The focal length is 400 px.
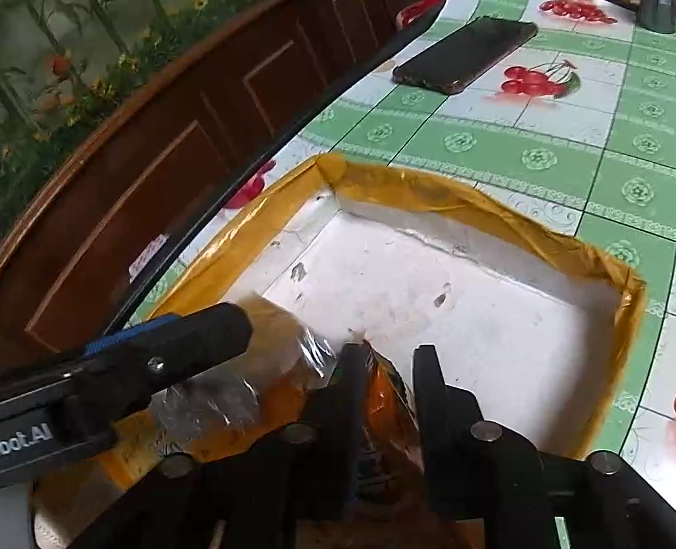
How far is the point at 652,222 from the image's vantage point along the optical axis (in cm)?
16.3

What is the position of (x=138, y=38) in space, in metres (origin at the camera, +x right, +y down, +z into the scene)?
(-0.523, -0.577, 0.784)

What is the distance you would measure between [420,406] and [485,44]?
36.3 centimetres

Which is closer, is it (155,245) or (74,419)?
(74,419)

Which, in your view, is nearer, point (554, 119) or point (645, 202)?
point (645, 202)

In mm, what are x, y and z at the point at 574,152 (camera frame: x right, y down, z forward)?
(148, -77, 211)

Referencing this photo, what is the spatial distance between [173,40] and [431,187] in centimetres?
99.5

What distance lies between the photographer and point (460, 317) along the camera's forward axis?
0.177 meters

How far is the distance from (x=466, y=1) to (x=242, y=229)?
410mm

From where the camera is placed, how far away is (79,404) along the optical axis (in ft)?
0.237

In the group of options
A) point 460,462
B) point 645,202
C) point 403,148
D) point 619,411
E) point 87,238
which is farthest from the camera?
point 87,238

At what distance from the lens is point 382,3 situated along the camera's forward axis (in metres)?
1.141

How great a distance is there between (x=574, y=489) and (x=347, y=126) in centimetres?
30.4

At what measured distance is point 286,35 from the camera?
3.423 feet

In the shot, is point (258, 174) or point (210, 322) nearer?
point (210, 322)

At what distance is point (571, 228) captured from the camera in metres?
0.183

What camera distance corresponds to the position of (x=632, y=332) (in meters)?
0.109

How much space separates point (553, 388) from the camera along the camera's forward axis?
0.141 metres

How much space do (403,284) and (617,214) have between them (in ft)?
0.410

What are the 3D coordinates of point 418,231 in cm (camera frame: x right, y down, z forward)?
(4.2, -2.3, 20.5)

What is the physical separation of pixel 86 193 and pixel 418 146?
812mm

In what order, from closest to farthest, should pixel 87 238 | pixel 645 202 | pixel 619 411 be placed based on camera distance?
pixel 619 411
pixel 645 202
pixel 87 238

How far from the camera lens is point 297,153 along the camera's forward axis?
12.20 inches
